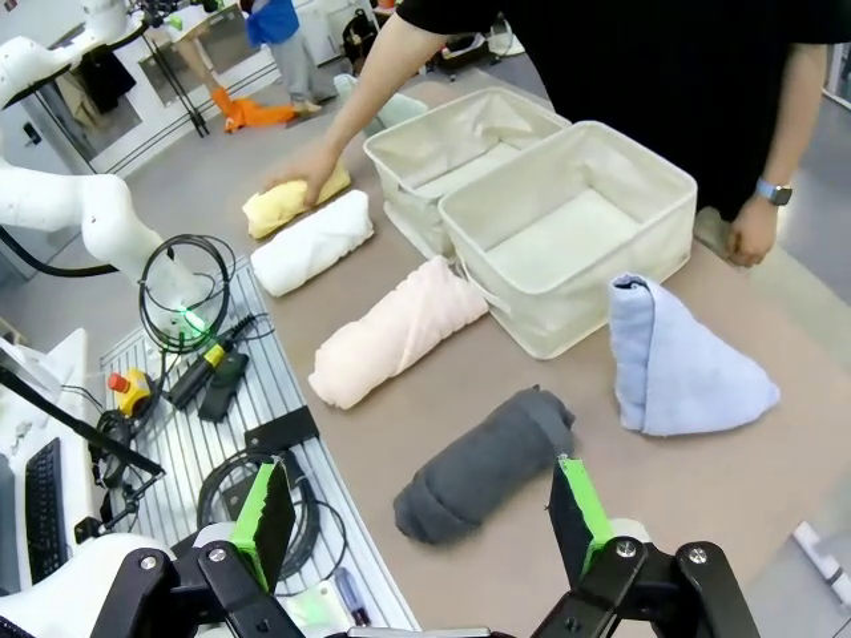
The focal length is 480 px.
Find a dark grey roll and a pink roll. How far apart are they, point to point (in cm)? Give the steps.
Dark grey roll: at (454, 492), depth ≈ 45.1 cm
Pink roll: at (432, 305), depth ≈ 60.7 cm
Gap in the image plane ≈ 19.0 cm
Depth gap = 60.7 - 45.1 = 15.6 cm
Distance = sqrt(gap in the image plane^2 + depth gap^2) = sqrt(19.0^2 + 15.6^2) = 24.6 cm
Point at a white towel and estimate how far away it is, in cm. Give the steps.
Location: (306, 249)
Edge pixels: (259, 278), (367, 209)
Span in pixels = sqrt((367 - 259)^2 + (278 - 209)^2) = 128 px
True span ≈ 20.8 cm
Depth = focal length * true span / span in pixels = 480 * 20.8 / 128 = 78.0 cm
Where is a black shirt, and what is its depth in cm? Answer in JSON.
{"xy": [684, 73], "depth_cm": 52.2}
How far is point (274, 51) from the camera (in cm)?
268.5
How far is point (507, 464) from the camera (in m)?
0.460
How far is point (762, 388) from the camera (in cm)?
44.1
